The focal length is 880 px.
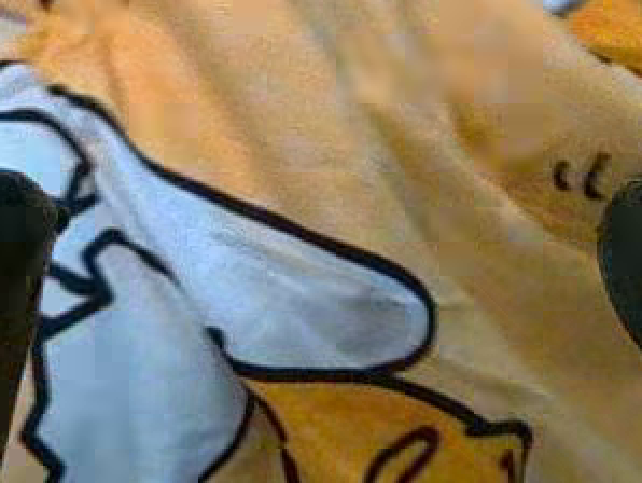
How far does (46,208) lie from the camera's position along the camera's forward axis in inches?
3.95

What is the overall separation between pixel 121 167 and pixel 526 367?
183mm

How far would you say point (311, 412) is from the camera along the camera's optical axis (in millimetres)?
332

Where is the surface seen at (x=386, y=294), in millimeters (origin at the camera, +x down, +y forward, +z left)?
(19, 326, -23)

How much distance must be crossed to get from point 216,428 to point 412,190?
11.5cm

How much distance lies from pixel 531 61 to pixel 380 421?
0.154 m

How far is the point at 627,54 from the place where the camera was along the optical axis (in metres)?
0.400

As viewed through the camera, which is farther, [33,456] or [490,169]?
[490,169]

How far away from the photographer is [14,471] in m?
0.299

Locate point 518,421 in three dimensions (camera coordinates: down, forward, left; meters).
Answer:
(0.070, 0.364, -0.077)

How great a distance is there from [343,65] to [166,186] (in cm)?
8.2

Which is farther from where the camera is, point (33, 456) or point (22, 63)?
point (22, 63)

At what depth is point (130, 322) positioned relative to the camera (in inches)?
12.50

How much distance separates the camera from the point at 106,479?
0.313 meters

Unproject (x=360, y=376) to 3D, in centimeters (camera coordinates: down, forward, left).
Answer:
(4.9, 33.2, -1.4)

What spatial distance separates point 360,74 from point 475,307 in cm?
10.1

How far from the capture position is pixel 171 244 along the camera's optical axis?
1.071 feet

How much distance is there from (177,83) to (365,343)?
129 mm

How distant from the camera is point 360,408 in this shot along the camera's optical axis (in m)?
0.335

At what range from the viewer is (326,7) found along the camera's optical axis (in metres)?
0.340
